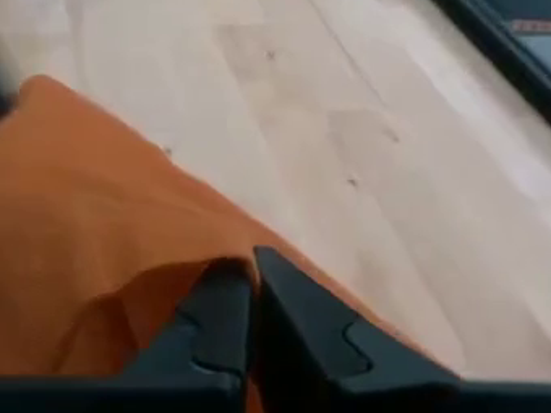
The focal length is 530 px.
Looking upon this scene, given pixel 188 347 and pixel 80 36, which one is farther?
pixel 80 36

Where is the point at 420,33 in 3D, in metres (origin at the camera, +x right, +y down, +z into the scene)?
(0.109, -0.133, 0.413)

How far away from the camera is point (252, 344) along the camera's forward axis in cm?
8.1

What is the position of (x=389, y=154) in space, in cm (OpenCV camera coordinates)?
(6.4, -3.0, 31.3)

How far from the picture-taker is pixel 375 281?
254 mm

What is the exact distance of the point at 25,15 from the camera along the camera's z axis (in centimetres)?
31.0

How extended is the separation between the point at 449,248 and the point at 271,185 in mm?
94

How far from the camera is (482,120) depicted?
0.36 metres

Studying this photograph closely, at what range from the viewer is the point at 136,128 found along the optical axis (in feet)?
0.90

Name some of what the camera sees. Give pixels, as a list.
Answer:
- towel (120, 214)

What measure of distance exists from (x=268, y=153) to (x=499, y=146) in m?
0.15

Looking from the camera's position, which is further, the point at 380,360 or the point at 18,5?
the point at 18,5

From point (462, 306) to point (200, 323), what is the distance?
211 mm

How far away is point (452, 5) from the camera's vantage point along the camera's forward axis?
1.428ft

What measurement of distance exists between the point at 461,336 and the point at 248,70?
19.2 centimetres

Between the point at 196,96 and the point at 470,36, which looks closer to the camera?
the point at 196,96

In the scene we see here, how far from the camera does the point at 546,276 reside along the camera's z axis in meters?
0.28

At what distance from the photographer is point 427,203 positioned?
0.29 m
